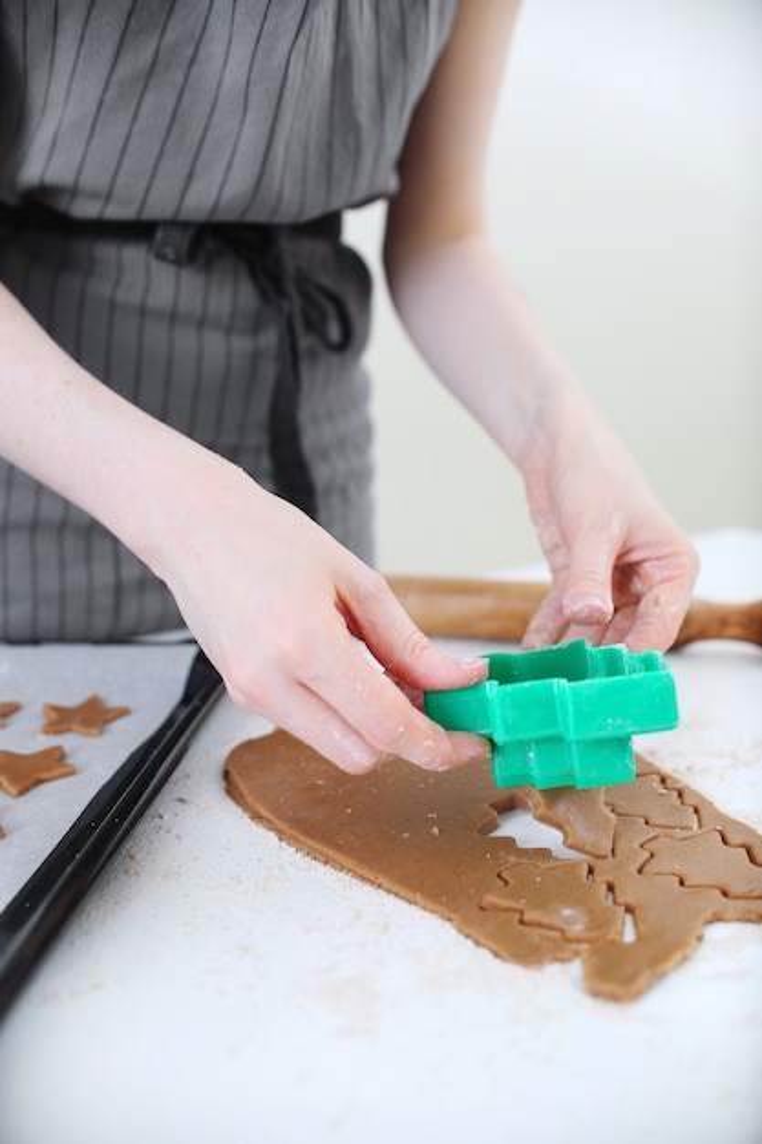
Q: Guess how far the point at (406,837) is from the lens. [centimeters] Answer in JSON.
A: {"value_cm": 77.5}
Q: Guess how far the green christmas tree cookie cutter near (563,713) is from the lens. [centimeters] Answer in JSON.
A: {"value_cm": 72.0}
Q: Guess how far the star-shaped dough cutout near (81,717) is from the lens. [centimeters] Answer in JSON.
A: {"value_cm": 88.7}
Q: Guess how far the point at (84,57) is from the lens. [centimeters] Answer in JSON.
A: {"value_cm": 87.2}
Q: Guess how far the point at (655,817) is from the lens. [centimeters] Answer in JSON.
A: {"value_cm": 78.9}
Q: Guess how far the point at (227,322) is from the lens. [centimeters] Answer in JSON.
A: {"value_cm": 99.8}
